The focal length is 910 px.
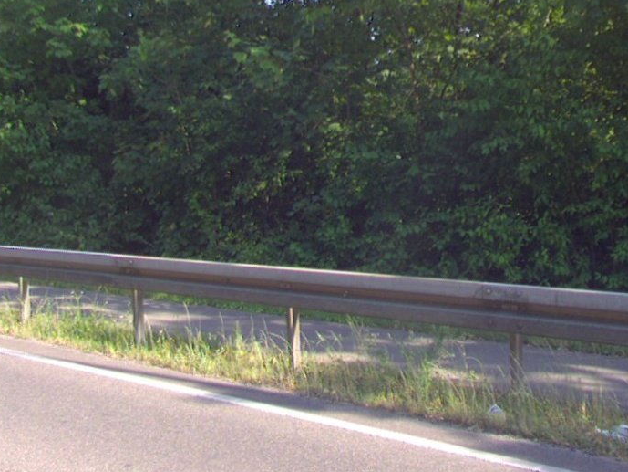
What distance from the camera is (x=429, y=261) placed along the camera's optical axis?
10603 mm

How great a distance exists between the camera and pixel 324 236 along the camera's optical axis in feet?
40.0

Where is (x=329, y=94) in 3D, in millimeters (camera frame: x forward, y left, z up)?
(13135, -232, 2008)

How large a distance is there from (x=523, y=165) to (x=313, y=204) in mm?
3820

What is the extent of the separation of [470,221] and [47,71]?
9406mm

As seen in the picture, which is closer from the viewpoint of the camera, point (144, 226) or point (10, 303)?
point (10, 303)

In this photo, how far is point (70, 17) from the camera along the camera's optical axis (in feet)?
52.3

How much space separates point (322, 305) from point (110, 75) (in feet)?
34.8

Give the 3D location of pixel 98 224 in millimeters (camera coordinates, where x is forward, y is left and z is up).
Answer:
(14173, 3352, 184)

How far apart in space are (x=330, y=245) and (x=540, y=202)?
3.40 m

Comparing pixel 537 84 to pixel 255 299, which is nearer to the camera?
pixel 255 299

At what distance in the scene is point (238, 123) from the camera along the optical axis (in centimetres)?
1218

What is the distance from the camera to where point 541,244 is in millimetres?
9331

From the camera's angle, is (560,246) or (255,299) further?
(560,246)

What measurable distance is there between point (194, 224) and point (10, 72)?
3907 mm

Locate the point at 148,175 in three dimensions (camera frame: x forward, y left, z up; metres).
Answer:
(13.67, 2.51, 0.89)

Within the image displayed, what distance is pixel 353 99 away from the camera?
41.2 ft

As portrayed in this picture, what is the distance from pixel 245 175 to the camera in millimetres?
13728

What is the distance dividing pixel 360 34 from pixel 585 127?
3.88 meters

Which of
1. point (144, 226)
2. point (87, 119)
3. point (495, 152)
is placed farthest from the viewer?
point (87, 119)

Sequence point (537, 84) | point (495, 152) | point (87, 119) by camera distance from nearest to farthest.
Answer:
point (537, 84) < point (495, 152) < point (87, 119)

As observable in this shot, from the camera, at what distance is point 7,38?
16087 millimetres

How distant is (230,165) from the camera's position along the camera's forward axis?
12856 mm
